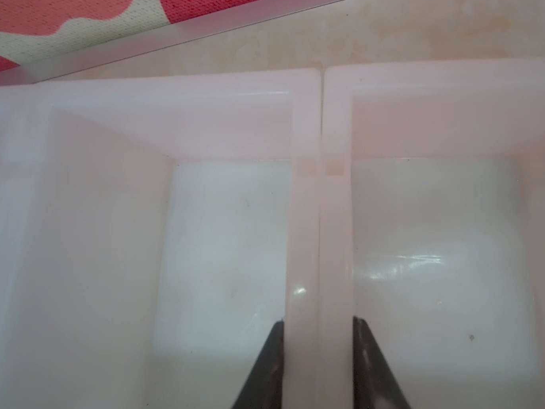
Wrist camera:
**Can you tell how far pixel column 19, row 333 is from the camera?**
4.7 in

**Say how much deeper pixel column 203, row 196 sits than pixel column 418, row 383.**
1.8 in

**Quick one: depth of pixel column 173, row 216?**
7.4 in

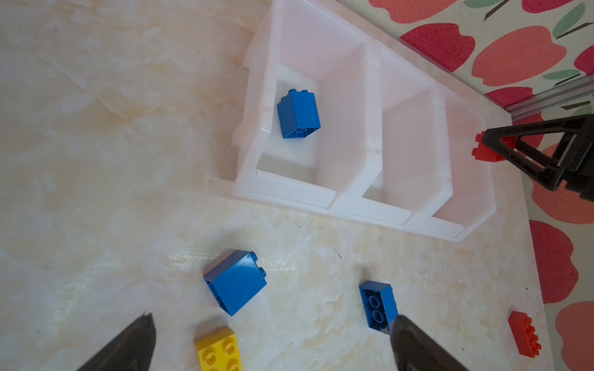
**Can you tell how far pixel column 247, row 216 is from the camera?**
9.6 in

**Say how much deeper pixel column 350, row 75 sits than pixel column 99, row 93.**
3.6 in

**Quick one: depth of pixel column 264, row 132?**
7.3 in

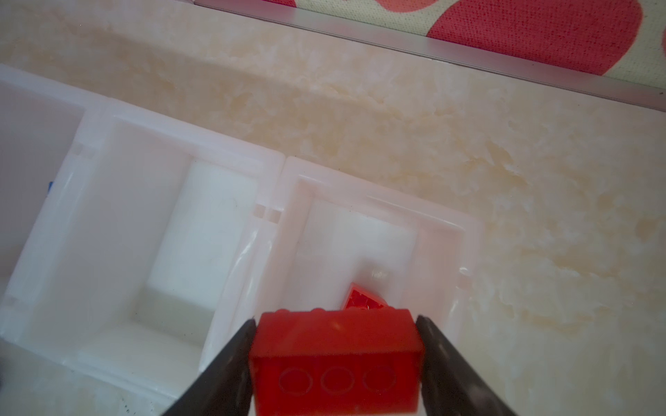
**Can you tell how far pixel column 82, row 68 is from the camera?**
9.4 in

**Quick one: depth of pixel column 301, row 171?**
5.4 in

